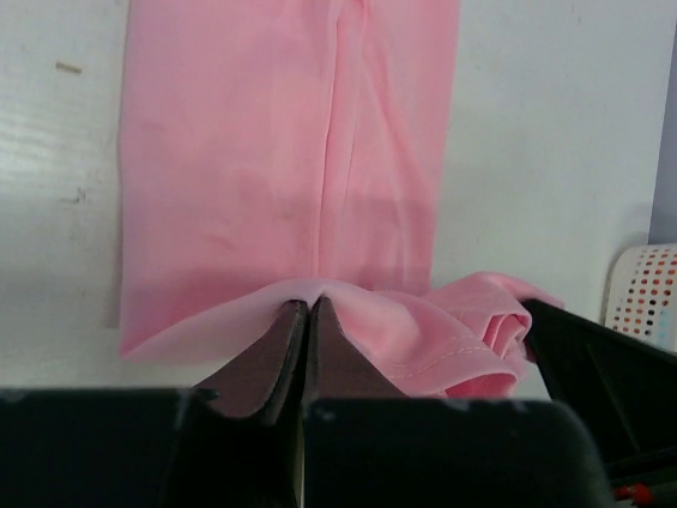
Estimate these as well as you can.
Say whether pixel column 249, row 20 is located less than 10 centimetres from the camera that shot this. Yes or no? -> No.
Between pixel column 512, row 35 and pixel column 30, row 12, which is nearer the lens? -> Pixel column 30, row 12 is closer.
Distance from camera: which is greater, pixel column 266, row 345 or pixel column 212, row 352? -> The more distant is pixel column 212, row 352.
Can you tell if pixel column 390, row 252 is more than 19 centimetres away from the camera? Yes or no? -> Yes.
